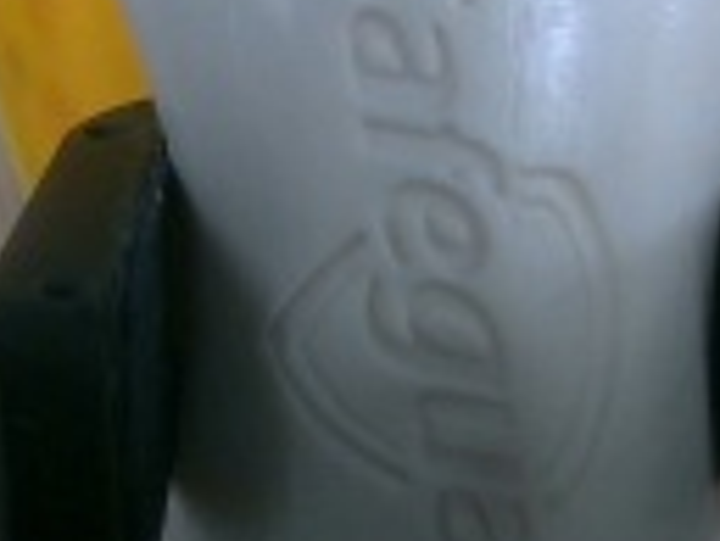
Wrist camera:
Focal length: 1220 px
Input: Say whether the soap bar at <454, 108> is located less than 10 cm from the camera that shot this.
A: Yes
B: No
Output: A: Yes
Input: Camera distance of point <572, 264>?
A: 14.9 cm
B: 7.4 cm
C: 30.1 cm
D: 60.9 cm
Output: B: 7.4 cm
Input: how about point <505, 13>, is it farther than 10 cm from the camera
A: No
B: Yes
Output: A: No
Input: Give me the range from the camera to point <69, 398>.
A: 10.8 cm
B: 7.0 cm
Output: B: 7.0 cm
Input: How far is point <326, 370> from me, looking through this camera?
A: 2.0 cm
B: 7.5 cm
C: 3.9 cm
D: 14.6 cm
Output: B: 7.5 cm
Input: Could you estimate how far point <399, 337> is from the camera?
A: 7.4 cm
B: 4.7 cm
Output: A: 7.4 cm
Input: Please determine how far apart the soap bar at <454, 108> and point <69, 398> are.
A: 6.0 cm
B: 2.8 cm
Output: B: 2.8 cm
